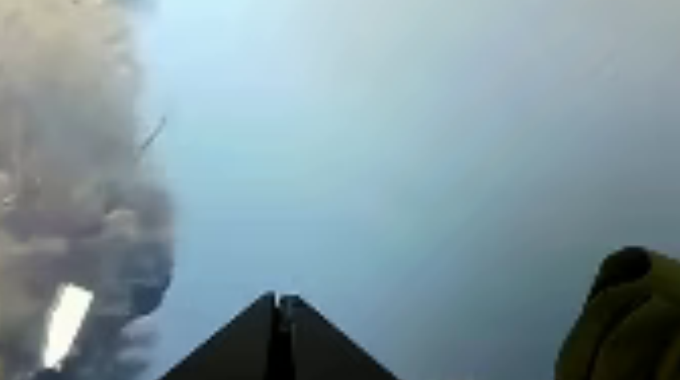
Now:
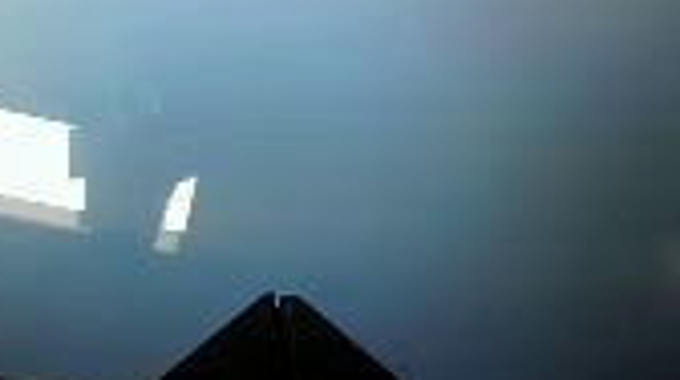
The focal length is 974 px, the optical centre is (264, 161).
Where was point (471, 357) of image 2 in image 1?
out of view
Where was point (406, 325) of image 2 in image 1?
out of view
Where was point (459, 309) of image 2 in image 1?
out of view
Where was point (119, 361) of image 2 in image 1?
out of view
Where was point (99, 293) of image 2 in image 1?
out of view
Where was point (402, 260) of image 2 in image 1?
out of view
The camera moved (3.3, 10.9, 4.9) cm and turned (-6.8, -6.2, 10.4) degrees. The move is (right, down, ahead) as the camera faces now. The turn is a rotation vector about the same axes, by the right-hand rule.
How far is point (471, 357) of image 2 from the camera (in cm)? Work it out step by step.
Same point in image 1: out of view, so can't triangulate
Depth ≈ 46.3 cm
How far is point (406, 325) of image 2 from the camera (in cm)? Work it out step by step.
Same point in image 1: out of view, so can't triangulate
Depth ≈ 45.7 cm
